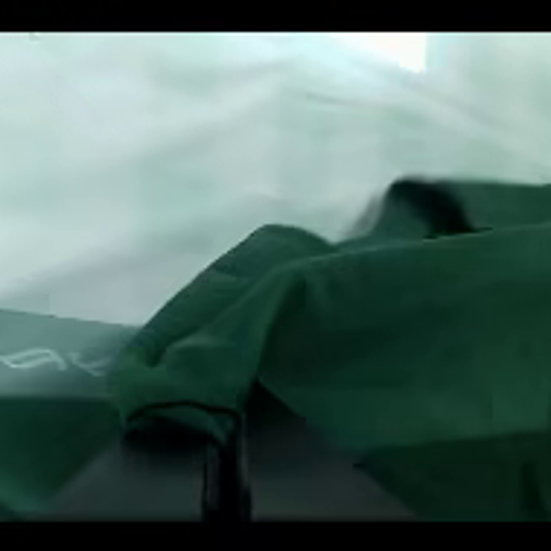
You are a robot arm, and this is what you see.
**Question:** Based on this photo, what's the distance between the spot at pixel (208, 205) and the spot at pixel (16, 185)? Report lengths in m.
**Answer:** About 0.09 m.

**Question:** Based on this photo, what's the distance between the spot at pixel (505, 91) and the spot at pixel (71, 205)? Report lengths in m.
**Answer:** About 0.34 m.

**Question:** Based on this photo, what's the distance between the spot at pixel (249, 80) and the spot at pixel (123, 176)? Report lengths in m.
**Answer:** About 0.10 m.

